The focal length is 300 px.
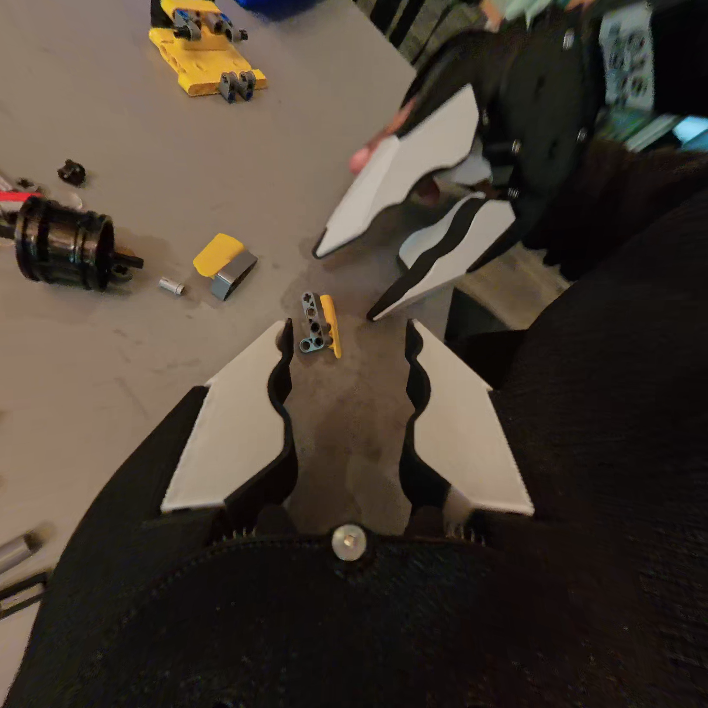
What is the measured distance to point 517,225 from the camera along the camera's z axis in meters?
0.18

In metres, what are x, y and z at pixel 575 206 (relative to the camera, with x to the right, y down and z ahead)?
(0.198, -0.132, 0.266)

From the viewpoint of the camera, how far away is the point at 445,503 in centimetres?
6.6

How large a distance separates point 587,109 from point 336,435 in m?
0.21

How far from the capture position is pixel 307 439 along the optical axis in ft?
0.50

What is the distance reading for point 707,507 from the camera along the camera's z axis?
11.4 cm

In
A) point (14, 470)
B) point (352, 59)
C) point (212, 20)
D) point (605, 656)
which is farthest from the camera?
point (352, 59)

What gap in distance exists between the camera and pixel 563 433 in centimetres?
16.6

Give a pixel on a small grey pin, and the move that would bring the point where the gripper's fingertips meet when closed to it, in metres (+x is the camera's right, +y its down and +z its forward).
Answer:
(171, 286), offset (-0.084, -0.017, -0.016)

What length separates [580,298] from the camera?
8.35 inches

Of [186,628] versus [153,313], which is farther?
[153,313]

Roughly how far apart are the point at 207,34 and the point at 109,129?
0.339ft

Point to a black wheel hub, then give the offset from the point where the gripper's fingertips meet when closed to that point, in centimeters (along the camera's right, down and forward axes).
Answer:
(65, 245), offset (-10.0, -2.3, -5.0)

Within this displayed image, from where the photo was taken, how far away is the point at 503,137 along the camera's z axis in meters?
0.15

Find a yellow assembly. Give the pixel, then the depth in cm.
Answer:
(207,53), 19.6 cm

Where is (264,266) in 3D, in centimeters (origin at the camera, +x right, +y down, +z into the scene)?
(-5.2, -5.1, 17.3)

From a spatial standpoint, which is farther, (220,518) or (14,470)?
(14,470)

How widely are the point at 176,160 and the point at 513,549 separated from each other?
0.733 ft

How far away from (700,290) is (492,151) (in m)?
0.13

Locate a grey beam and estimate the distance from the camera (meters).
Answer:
(315, 325), 0.170 meters

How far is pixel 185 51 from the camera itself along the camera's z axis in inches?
7.36
